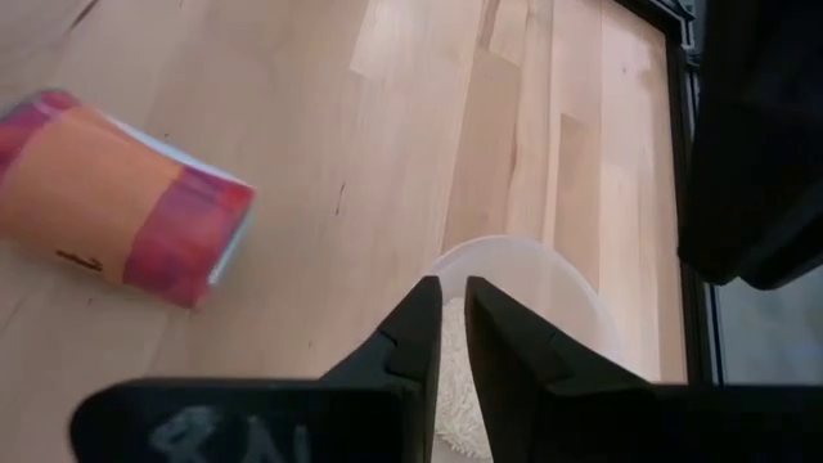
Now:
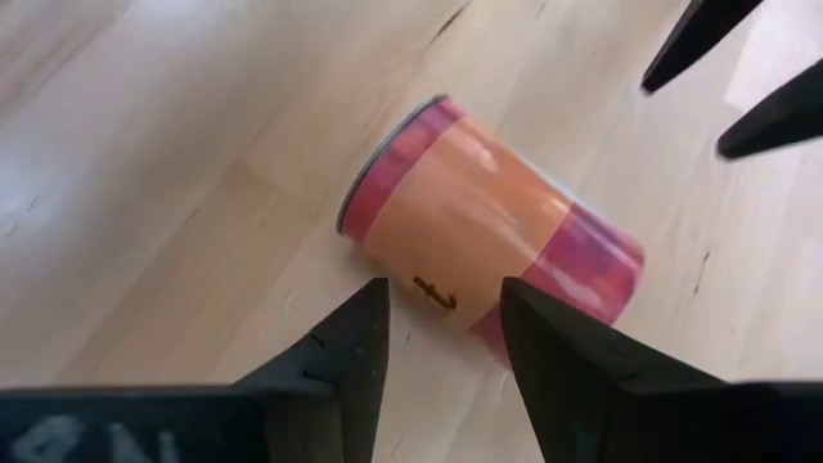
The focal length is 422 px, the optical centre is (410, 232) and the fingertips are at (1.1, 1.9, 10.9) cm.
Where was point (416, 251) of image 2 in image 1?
[43, 230]
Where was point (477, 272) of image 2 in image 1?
[104, 235]
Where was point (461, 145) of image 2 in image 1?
[71, 134]
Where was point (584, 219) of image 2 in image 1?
[197, 178]
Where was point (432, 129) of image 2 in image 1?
[35, 121]
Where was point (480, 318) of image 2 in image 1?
[123, 271]
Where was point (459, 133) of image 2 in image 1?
[71, 121]
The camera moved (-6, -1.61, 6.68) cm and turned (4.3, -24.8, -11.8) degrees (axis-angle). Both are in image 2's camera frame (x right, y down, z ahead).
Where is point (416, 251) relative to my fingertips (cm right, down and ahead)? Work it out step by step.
Same point in image 1: (43, 230)
Lens distortion: small
Corrected for the turn = (43, 230) rotated by (-4.3, 24.8, 11.8) degrees = (290, 216)
Parallax in x = 290 − 416 = -126 px
Pixels from centre = 290 − 410 = -120 px
Depth = (focal length × move right − pixels from centre × move ahead) / parallax = (422 × (-6) − (-120) × 6.68) / (-126) = (-2532 − (-801.6)) / (-126) = -1730.4 / (-126) = 13.7 cm
Right of the camera = (x − centre x) × depth / focal length = (416 − 410) × 13.7 / 422 = 0.2 cm
Down from the camera = (y − centre y) × depth / focal length = (251 − 232) × 13.7 / 422 = 0.6 cm
From the fingertips = (right, down, depth) − fingertips = (0.2, 0.6, 13.7) − (1.1, 1.9, 10.9) = (-0.9, -1.3, 2.8) cm
If I closed now, would that point be between the fingertips? no
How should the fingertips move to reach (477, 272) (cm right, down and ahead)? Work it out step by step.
Same point in image 1: (104, 235)
Lens distortion: small
Corrected for the turn = (104, 235) rotated by (-4.3, 24.8, 11.8) degrees = (328, 229)
Parallax in x = 328 − 477 = -149 px
Pixels from centre = 328 − 410 = -82 px
Depth = (focal length × move right − pixels from centre × move ahead) / parallax = (422 × (-6) − (-82) × 6.68) / (-149) = (-2532 − (-547.76)) / (-149) = -1984.24 / (-149) = 13.3 cm
Right of the camera = (x − centre x) × depth / focal length = (477 − 410) × 13.3 / 422 = 2.1 cm
Down from the camera = (y − centre y) × depth / focal length = (272 − 232) × 13.3 / 422 = 1.3 cm
From the fingertips = (right, down, depth) − fingertips = (2.1, 1.3, 13.3) − (1.1, 1.9, 10.9) = (1.0, -0.6, 2.4) cm
If I closed now, would that point be between the fingertips? no
